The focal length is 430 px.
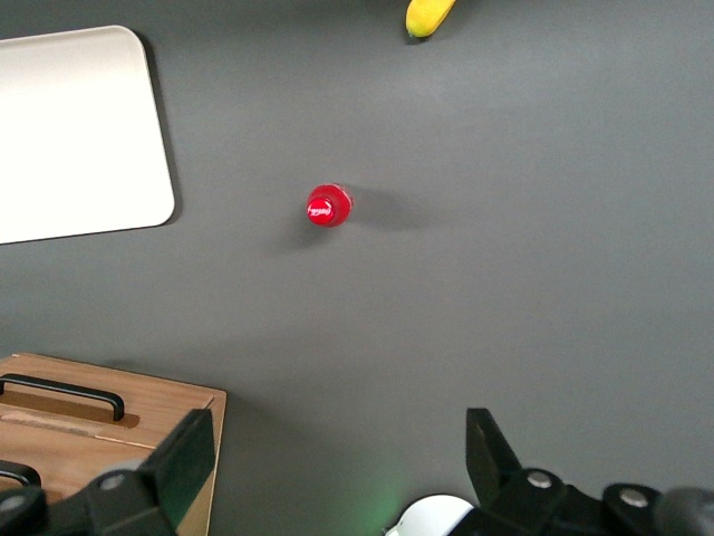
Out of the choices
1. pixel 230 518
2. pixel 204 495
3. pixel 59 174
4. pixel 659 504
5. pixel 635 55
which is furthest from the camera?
pixel 230 518

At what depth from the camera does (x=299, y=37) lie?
0.576 meters

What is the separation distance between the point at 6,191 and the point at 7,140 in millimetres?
73

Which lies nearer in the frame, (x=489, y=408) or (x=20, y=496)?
(x=20, y=496)

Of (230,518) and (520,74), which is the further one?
(230,518)

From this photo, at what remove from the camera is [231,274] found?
0.639 meters

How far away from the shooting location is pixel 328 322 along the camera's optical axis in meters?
0.648

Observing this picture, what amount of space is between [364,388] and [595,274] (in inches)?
15.03

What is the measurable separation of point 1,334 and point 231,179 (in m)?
0.441

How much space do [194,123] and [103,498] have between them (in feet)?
1.951

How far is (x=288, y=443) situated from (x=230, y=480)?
12.0 centimetres

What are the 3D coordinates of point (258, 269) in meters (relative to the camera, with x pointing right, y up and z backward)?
(-0.155, -0.001, -0.641)

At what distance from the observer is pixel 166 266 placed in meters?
0.642

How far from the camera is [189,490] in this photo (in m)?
0.124

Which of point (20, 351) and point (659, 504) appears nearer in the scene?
point (659, 504)

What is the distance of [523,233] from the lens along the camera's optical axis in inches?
24.14

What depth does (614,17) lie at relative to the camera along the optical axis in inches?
21.66

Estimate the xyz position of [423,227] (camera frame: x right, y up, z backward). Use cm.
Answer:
(8.9, 6.0, -62.5)

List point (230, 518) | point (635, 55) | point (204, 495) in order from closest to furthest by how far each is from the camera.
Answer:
point (635, 55)
point (204, 495)
point (230, 518)

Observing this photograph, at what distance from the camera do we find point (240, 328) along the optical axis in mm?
654

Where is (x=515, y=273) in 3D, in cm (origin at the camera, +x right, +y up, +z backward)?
(22.4, -0.6, -62.5)

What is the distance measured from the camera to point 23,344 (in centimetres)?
66.4

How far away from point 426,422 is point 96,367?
20.51 inches
